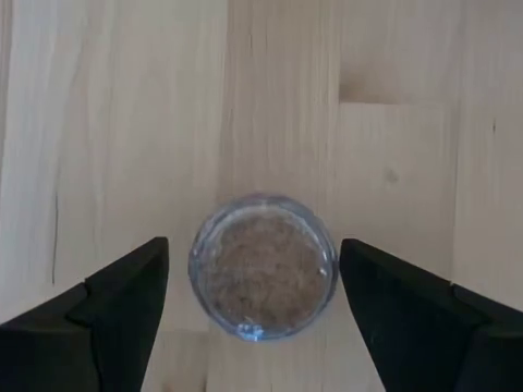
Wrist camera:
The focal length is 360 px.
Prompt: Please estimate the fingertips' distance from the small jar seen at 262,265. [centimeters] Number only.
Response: 2.0

